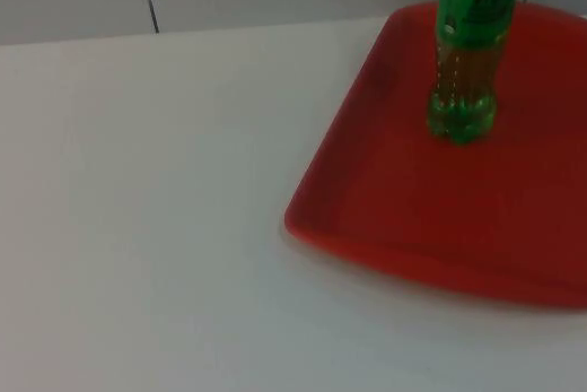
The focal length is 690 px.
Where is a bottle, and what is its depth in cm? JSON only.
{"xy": [473, 17], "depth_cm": 51.1}
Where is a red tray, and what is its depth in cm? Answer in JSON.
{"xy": [518, 215], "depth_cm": 55.2}
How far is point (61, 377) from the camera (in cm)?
45.8
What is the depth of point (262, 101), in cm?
65.3
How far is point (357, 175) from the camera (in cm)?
57.9
